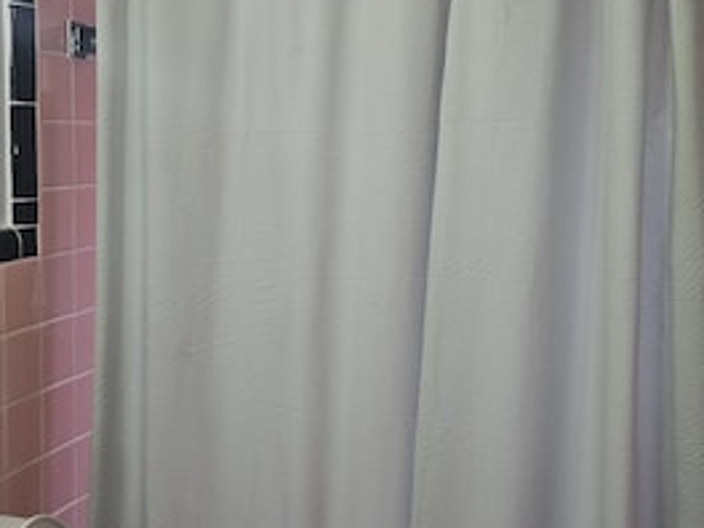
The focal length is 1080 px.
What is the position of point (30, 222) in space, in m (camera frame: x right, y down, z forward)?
(-0.56, -0.07, 1.86)

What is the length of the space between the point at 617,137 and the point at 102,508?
43.4 inches

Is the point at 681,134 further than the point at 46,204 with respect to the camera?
No

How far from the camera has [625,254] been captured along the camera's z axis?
1594 mm

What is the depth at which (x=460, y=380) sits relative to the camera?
5.55 ft

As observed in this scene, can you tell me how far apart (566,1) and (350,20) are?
1.11 feet

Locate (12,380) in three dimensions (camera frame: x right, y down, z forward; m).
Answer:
(-0.58, 0.20, 1.83)

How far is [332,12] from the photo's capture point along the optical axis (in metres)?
1.73

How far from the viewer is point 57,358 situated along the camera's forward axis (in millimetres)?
1969

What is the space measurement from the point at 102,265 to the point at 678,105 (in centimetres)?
99

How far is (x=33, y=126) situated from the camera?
1.85 metres

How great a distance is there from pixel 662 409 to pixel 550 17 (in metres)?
0.61

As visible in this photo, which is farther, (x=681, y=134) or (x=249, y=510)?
(x=249, y=510)

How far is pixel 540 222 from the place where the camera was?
1.63 metres

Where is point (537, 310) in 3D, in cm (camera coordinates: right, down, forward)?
(28, 7, 165)

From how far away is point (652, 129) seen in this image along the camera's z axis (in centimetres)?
163

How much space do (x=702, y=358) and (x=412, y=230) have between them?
47cm

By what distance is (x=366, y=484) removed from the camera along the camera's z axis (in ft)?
5.81

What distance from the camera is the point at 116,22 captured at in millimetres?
1844

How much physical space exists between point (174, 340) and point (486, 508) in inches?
23.6
